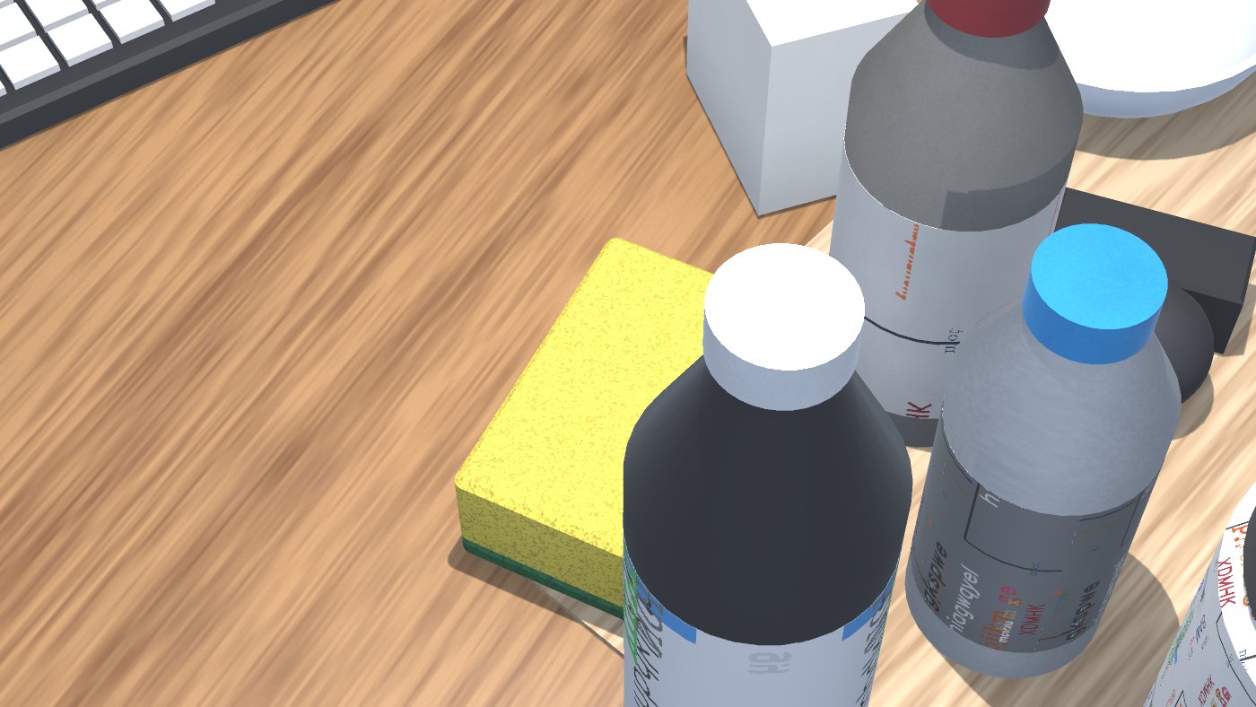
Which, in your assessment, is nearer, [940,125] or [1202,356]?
[940,125]

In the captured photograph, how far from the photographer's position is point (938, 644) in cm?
53.8

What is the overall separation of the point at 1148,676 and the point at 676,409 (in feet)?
0.674

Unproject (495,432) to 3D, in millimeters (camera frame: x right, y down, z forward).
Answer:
(-36, 22, 539)

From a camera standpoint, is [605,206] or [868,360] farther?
[605,206]

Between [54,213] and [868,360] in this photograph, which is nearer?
[868,360]

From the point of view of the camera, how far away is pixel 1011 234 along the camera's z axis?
0.505m

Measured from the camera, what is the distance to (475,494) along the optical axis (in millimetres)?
529

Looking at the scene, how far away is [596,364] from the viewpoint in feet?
1.812

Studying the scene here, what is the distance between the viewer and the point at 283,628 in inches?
21.55

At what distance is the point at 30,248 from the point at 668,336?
215 mm

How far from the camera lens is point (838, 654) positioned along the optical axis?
1.400ft

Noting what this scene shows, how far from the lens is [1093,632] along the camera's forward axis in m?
0.536

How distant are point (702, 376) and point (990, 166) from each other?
13.1cm

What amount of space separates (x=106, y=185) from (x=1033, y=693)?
0.334m

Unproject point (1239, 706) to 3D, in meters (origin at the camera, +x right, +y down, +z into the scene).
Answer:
(0.125, 0.072, 0.405)

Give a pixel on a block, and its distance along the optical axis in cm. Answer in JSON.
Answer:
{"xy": [783, 86], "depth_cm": 58.7}

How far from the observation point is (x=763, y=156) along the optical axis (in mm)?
610
